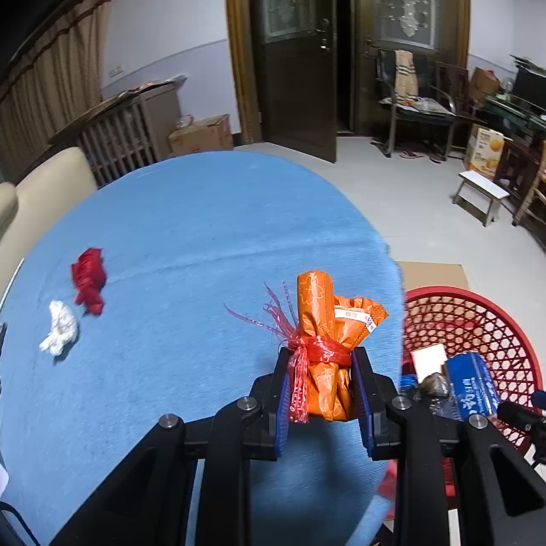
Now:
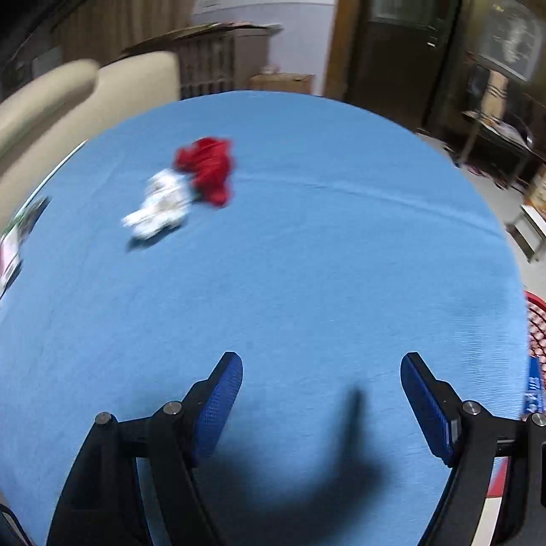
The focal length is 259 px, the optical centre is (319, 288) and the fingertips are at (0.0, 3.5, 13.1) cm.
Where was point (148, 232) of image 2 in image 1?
[57, 351]
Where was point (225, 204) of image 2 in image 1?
[101, 312]
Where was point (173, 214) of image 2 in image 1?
[66, 334]
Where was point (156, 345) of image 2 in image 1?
[76, 436]
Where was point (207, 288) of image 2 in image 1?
[95, 385]
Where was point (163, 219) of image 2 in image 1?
[61, 340]
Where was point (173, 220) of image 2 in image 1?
[67, 339]
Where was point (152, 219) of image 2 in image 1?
[56, 341]
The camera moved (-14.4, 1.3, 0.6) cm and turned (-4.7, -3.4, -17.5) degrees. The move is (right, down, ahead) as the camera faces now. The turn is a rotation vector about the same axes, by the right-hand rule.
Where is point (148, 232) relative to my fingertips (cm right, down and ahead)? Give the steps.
In image 1: (57, 351)
Lens distortion: too large to triangulate
Depth: about 18.5 cm
Right of the camera: about -14.8 cm
Down from the camera: about -4.8 cm
Offset = (right, down, depth) - fingertips = (-14.8, -4.8, 18.5) - (0.0, 3.5, 13.1) = (-14.8, -8.3, 5.4) cm
Between the fingers? no
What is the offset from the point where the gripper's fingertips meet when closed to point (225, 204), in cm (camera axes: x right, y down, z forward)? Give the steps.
In image 1: (101, 312)
Lens distortion: too large to triangulate
Depth: about 22.8 cm
Right of the camera: about -9.0 cm
Down from the camera: about -8.0 cm
Offset = (right, down, depth) - fingertips = (-9.0, -8.0, 22.8) - (0.0, 3.5, 13.1) = (-9.0, -11.5, 9.7) cm
Between the fingers? no
